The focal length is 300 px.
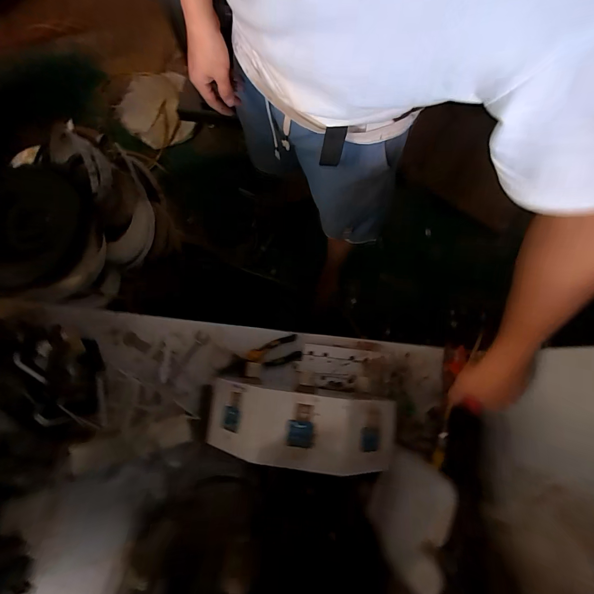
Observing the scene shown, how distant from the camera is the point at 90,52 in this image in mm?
1722

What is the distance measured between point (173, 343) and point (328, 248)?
659mm

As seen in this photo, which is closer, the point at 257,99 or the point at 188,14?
the point at 188,14

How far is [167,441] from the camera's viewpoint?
0.624 m

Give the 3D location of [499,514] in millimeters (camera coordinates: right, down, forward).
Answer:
(366, 394, 539)

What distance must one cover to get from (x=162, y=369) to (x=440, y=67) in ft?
2.149

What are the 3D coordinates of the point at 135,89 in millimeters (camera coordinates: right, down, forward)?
(-786, -1009, 1445)

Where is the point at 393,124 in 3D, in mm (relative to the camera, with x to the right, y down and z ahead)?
(143, -254, 439)

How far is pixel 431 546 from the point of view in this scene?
0.424m

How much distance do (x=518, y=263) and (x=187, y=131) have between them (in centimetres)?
153.3

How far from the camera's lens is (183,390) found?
2.115ft

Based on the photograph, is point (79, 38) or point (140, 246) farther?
point (79, 38)

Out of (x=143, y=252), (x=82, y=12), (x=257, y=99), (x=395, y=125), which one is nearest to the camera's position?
(x=395, y=125)

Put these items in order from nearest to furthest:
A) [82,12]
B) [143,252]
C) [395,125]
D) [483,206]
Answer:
[395,125]
[143,252]
[483,206]
[82,12]

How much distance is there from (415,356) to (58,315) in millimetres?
820

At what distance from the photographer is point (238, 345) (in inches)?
26.09

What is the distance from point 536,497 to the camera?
1.538 ft

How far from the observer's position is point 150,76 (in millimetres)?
1466

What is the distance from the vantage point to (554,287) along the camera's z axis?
0.324 metres

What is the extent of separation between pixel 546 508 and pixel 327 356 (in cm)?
42.0

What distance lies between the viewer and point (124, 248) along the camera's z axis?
94.5cm

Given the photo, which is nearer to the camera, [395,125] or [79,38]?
[395,125]

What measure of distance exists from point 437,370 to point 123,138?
64.75 inches
